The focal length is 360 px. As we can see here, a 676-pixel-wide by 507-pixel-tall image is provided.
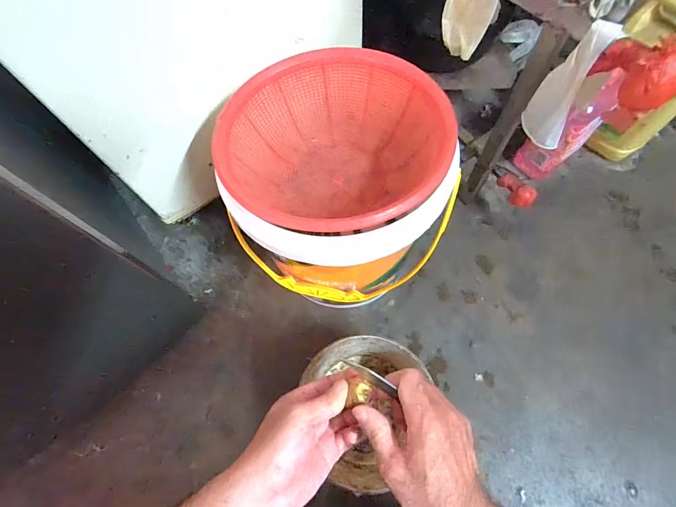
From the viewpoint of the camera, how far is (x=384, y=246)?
482 millimetres

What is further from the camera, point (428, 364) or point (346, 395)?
point (428, 364)

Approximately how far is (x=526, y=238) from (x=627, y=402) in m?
0.344

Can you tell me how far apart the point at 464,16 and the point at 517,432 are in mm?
671

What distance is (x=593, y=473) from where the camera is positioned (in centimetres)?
61.0

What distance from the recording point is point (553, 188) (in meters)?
0.817

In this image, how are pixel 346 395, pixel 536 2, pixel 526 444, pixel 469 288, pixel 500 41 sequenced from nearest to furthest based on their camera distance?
pixel 346 395 → pixel 536 2 → pixel 526 444 → pixel 469 288 → pixel 500 41

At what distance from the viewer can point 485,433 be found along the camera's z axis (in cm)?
63.8

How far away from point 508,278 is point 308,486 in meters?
0.595

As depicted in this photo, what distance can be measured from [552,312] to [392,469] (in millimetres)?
567

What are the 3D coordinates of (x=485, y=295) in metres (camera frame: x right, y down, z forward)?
(0.298, 0.085, 0.729)

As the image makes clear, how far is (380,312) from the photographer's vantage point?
722mm

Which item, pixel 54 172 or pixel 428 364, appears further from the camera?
pixel 428 364

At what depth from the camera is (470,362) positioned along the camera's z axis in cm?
68.1

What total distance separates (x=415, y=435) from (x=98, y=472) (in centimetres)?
64.4

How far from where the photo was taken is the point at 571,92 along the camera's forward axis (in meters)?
0.443

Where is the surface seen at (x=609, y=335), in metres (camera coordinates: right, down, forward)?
(0.517, 0.156, 0.692)

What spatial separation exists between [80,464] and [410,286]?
69.4 cm

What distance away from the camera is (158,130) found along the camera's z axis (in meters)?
0.545

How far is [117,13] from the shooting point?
0.427 metres

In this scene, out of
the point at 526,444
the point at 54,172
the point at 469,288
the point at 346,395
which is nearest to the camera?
the point at 346,395

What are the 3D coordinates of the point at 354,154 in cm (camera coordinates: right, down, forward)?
(2.7, -16.1, 58.2)

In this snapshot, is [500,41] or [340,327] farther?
[500,41]
